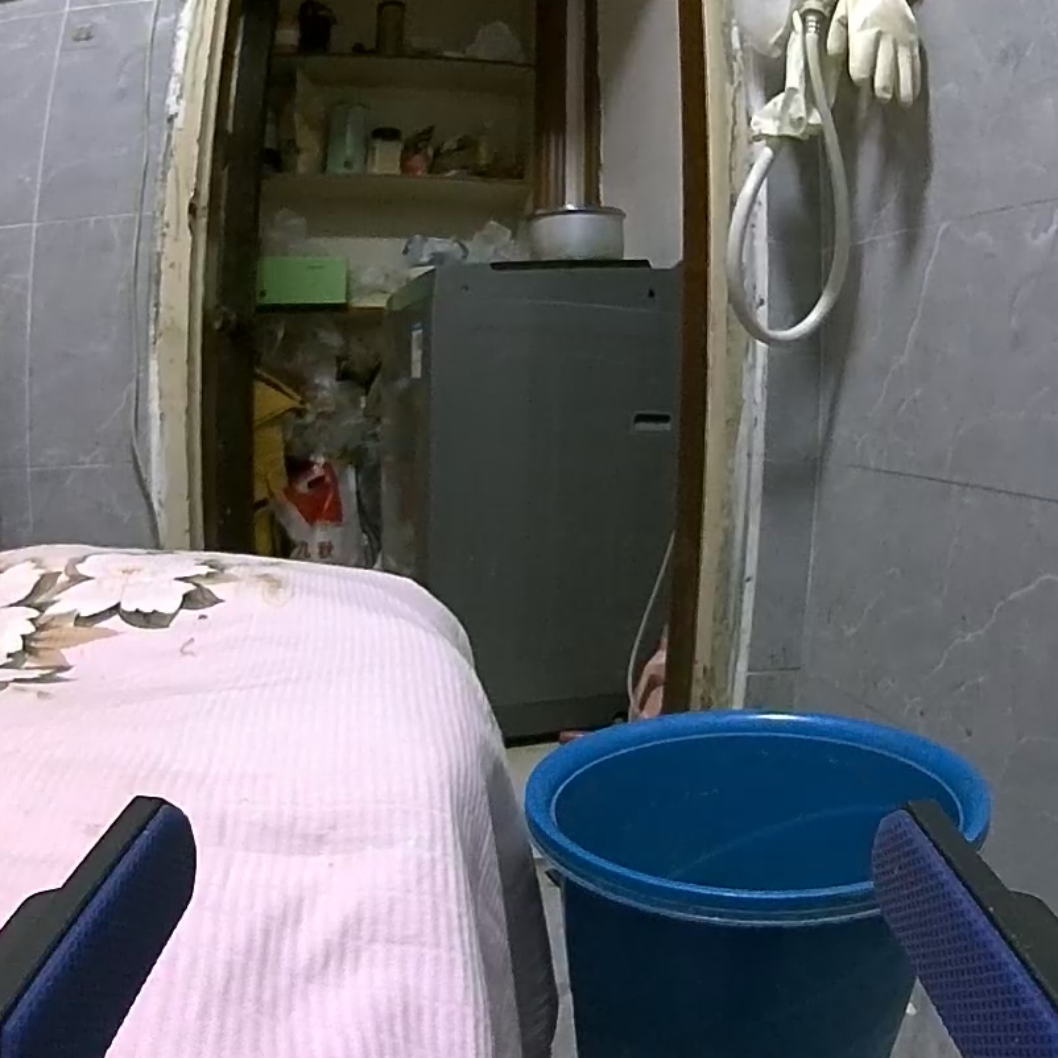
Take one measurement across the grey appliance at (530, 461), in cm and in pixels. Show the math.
True size ≈ 82.4 cm
Edge pixels: (530, 265), (530, 736)
Size in pixels = 736 − 265 = 471 px
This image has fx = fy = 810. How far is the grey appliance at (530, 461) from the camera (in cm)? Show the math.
Distance = focal length × true size / size in pixels = 810 × 82.4 / 471 = 141.7 cm
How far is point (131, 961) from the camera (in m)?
0.09
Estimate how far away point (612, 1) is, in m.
1.72
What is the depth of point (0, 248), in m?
0.76
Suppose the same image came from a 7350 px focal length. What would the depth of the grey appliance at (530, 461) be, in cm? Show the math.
Distance = focal length × true size / size in pixels = 7350 × 82.4 / 471 = 1285.9 cm
